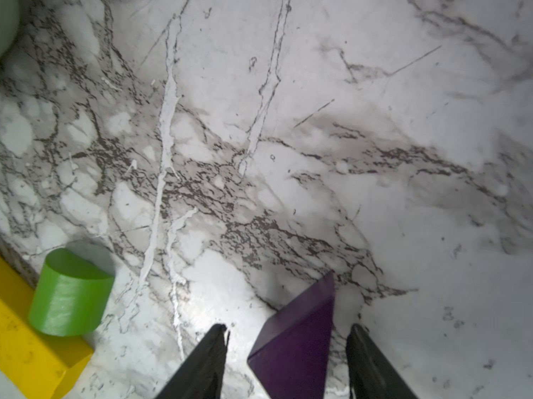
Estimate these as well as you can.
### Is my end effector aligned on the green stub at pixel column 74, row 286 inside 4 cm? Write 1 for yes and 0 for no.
0

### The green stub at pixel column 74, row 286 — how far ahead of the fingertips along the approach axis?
It's 2.4 cm.

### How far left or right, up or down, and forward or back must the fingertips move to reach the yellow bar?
12.2 cm to the left, 3.0 cm down and 1.0 cm forward from the fingertips.

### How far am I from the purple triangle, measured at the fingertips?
About 1.5 cm from the purple triangle.

